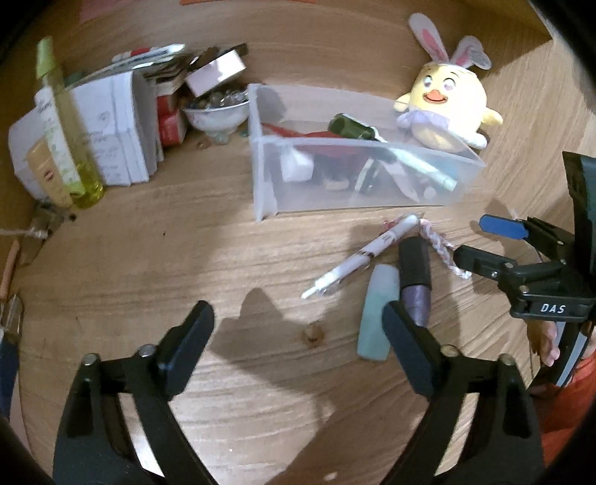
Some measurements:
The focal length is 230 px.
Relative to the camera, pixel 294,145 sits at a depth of 14.4 cm.
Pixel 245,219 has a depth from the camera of 19.6 cm.
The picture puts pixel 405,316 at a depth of 8.7 cm.
